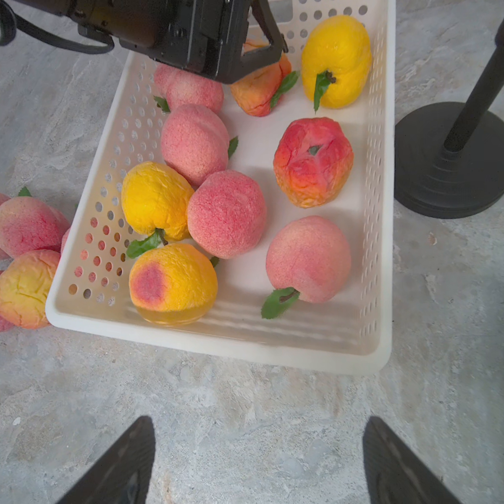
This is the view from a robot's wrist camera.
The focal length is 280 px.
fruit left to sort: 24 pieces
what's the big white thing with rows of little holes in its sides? it's a white plastic basket.
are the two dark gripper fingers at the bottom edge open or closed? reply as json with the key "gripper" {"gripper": "open"}
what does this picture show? a white plastic basket of pink, red and yellow peach-like fruit sits on a grey surface, with a black robot gripper reaching in from the top and a few more fruit off to the left.
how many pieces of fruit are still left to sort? there are 24 pieces left to sort.
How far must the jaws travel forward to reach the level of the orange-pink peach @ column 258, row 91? 28.5 centimetres.
